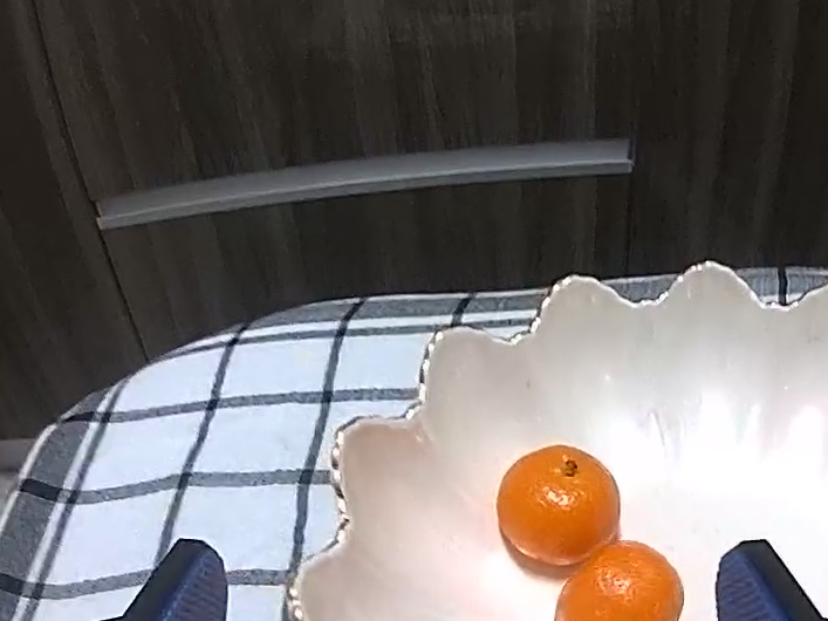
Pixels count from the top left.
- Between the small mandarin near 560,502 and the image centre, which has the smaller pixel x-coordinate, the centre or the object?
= the centre
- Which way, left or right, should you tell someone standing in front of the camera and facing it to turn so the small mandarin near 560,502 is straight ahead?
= left
